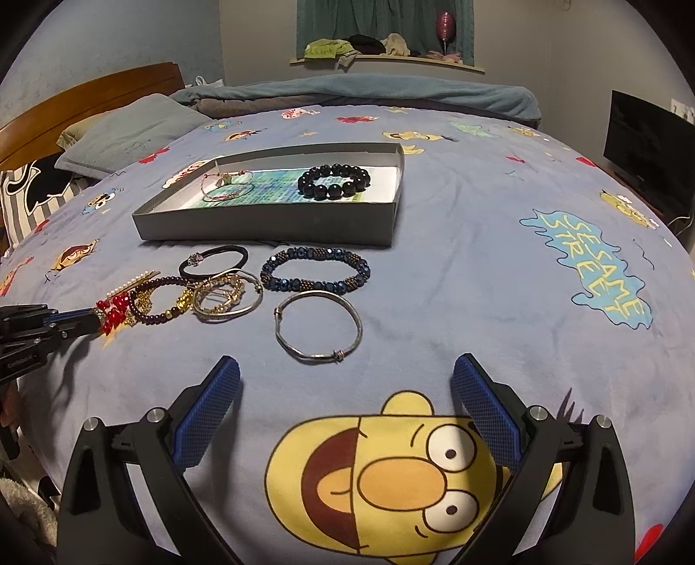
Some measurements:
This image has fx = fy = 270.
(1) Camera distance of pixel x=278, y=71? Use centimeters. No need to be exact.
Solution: It's roughly 172 cm from the lens.
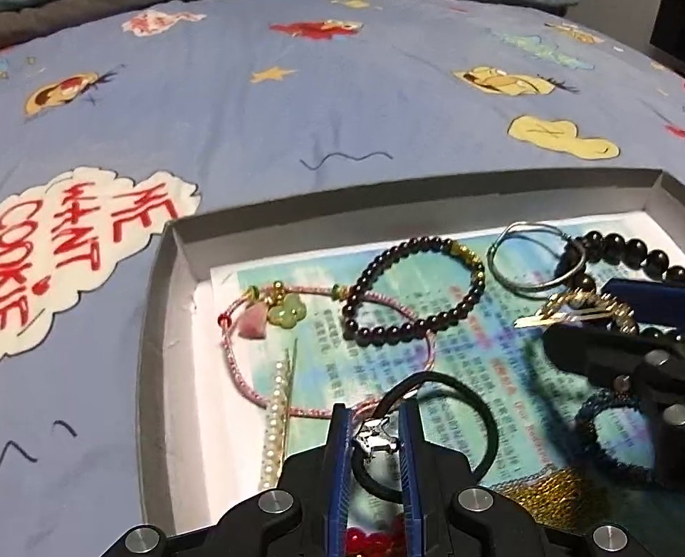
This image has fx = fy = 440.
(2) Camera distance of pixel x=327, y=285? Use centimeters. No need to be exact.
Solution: It's roughly 19 cm from the lens.
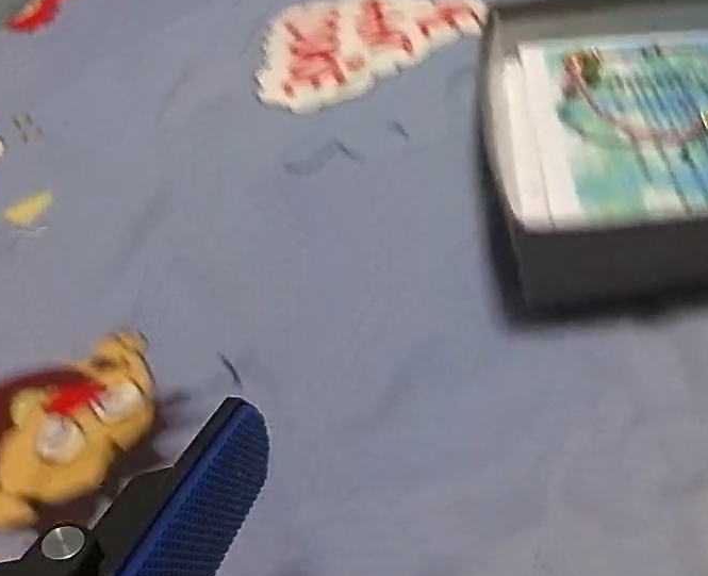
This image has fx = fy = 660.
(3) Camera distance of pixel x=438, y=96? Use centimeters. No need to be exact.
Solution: It's roughly 32 cm from the lens.
